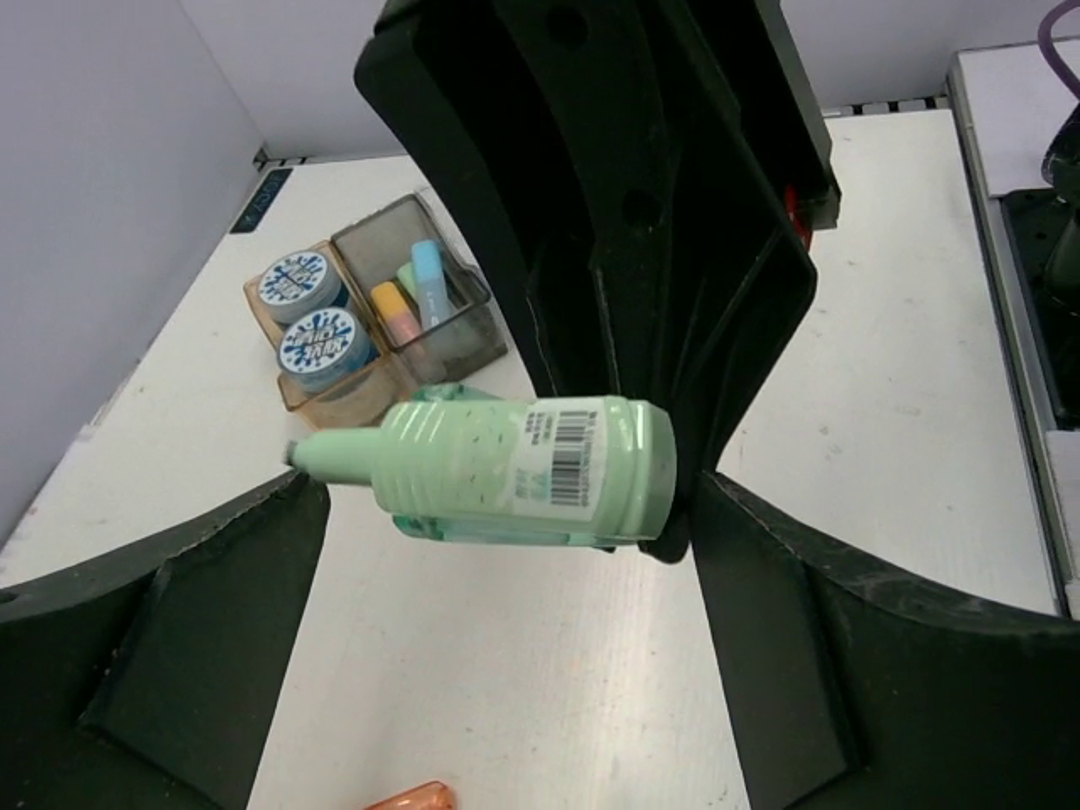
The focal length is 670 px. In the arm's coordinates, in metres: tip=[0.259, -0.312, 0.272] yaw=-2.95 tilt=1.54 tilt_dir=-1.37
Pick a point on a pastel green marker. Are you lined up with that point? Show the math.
Pastel green marker: at (466, 464)
Going straight down, the gripper lands at: (638, 730)
Offset right in the picture: about 0.006 m, after correcting for the viewing angle (in raw pixels, the point is left of the landing spot)
Offset up in the picture: about -0.020 m, after correcting for the viewing angle (in raw pixels, the point is above the landing spot)
Picture right, in the arm's axes = (cos(yaw), sin(yaw)) = (cos(-2.95), sin(-2.95)) = (-0.982, -0.190)
Picture up, in the arm's axes = (-sin(yaw), cos(yaw)) = (0.190, -0.982)
Move = offset right * picture right + offset up * picture up = 0.006 * (-0.982, -0.190) + (-0.020) * (0.190, -0.982) = (-0.010, 0.019) m
New position = tip + move = (0.259, -0.312) + (-0.010, 0.019) = (0.249, -0.293) m
Length of the move = sqrt((-0.010)^2 + 0.019^2) = 0.021 m
Lined up (within 0.02 m)? 0.021 >= 0.02, so no
